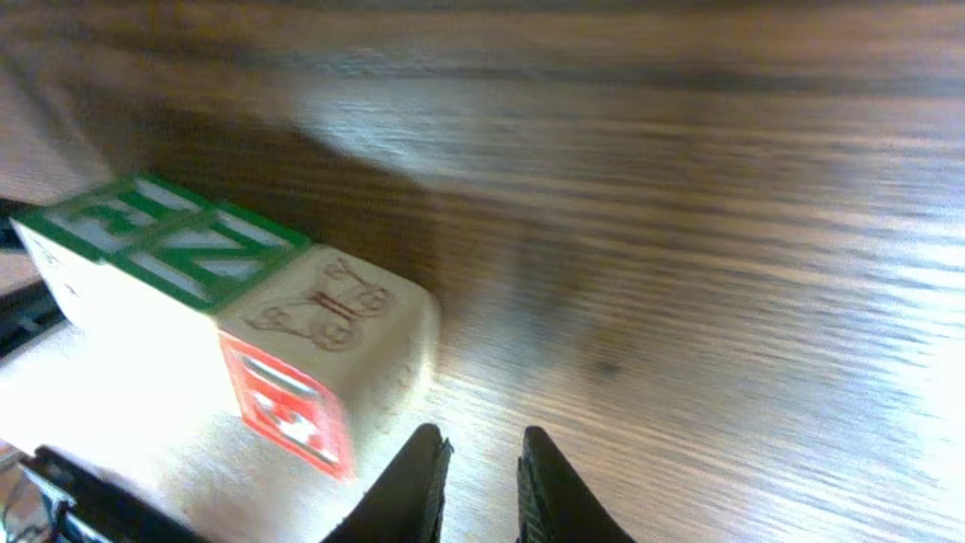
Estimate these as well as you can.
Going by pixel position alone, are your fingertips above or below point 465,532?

Above.

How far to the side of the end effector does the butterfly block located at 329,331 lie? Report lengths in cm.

2.7 centimeters to the left.

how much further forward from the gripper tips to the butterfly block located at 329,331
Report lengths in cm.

Approximately 0.5 centimeters.

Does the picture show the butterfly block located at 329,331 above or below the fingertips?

Above.

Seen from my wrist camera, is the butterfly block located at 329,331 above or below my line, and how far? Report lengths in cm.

2.4 centimeters up.

